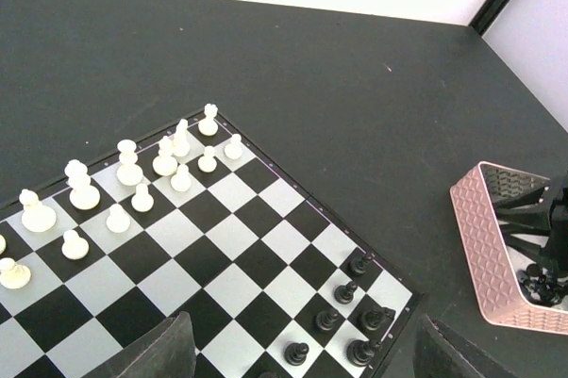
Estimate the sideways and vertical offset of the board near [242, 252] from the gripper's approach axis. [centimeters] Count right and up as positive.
[-5.2, -8.5]
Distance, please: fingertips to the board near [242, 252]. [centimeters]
20.5
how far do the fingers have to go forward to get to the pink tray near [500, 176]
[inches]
13.1
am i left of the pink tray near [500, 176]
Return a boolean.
True
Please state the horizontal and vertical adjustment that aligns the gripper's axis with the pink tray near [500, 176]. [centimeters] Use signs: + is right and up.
[22.3, -7.6]
